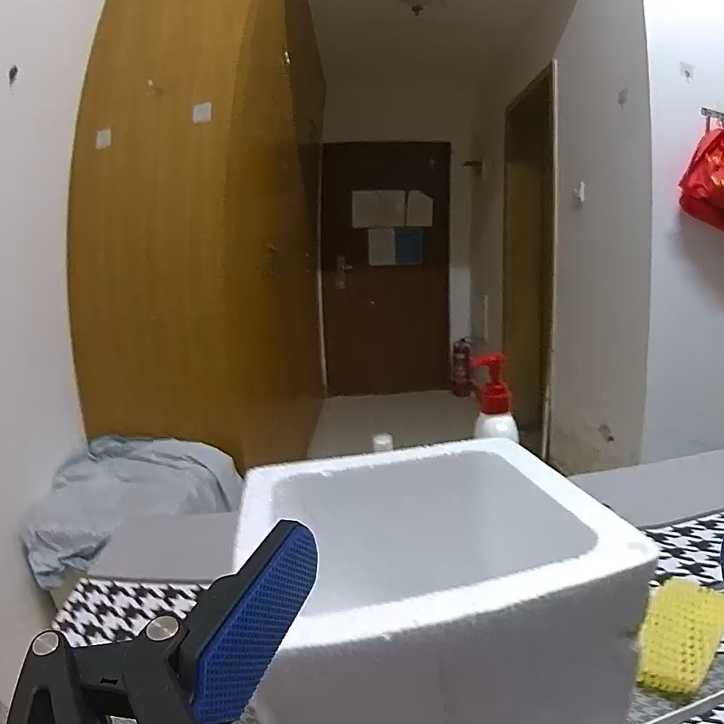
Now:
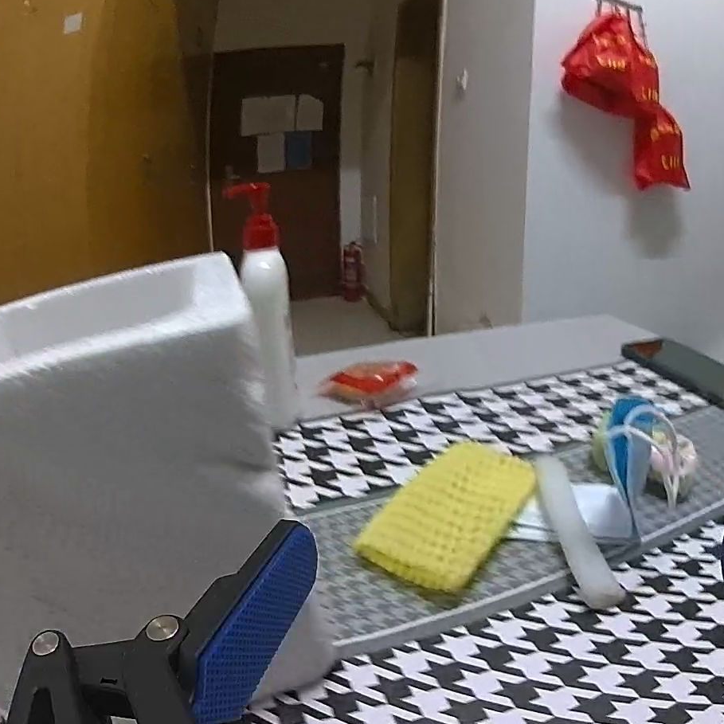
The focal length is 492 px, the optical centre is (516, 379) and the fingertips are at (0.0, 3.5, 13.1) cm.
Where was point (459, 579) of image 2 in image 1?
[697, 684]
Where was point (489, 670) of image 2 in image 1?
out of view
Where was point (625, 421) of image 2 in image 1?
out of view
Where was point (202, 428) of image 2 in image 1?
[615, 616]
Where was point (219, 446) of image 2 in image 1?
[621, 624]
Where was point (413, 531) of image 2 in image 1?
[657, 651]
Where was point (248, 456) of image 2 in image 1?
[632, 627]
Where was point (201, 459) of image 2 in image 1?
[609, 634]
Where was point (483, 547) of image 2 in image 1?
[709, 660]
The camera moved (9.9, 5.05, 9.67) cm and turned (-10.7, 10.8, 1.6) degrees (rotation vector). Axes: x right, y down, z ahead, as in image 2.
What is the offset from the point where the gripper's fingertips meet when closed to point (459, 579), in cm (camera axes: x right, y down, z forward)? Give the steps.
Match in image 1: (697, 684)
Lens distortion: too large to triangulate
Estimated depth: about 22.5 cm
Right of the camera: about -2.8 cm
Down from the camera: about 9.7 cm
Offset = (right, down, depth) - fingertips = (-2.8, 9.7, 22.5) - (0.0, 3.5, 13.1) = (-2.8, 6.2, 9.4) cm
Would the fingertips close on that exact spot? no
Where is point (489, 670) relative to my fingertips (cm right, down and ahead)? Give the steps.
Match in image 1: out of view, so can't triangulate
Estimated depth: about 19.3 cm
Right of the camera: about -1.2 cm
Down from the camera: about 13.0 cm
Offset = (right, down, depth) - fingertips = (-1.2, 13.0, 19.3) - (0.0, 3.5, 13.1) = (-1.2, 9.5, 6.2) cm
Would the fingertips close on that exact spot? no
